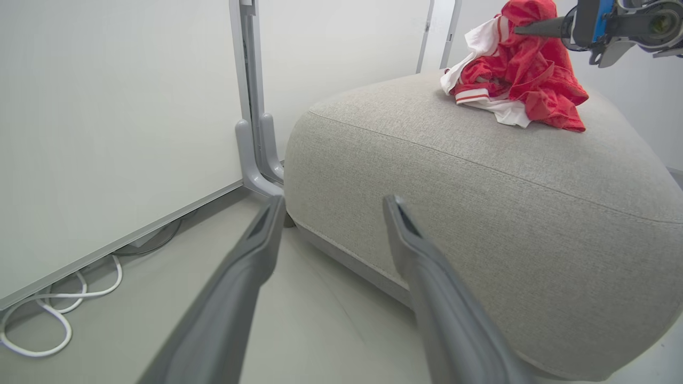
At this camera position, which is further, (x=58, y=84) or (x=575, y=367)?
(x=58, y=84)

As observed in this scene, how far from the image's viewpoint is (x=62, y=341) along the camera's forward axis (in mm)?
401

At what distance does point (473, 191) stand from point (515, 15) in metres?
0.227

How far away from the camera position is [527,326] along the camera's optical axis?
0.295 m

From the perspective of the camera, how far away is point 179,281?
0.519 m

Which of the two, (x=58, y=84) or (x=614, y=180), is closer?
(x=614, y=180)

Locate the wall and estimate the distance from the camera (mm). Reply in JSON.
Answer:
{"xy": [106, 106], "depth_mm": 411}

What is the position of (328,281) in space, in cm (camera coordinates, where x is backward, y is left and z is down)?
(-54.5, 2.6, 20.6)

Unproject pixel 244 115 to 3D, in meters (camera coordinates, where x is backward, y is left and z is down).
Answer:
(-0.649, 0.243, -0.172)

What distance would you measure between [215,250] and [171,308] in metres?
0.149

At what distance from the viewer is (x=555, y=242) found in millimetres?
255

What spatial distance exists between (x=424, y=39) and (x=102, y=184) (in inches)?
58.00

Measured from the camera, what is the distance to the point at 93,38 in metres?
0.367

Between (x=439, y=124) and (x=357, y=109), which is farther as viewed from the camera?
(x=357, y=109)

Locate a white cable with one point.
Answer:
(53, 320)

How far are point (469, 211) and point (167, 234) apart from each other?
2.157 ft

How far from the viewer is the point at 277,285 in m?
0.528

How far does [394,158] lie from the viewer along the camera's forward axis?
0.346 meters

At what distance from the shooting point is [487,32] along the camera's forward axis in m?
0.351
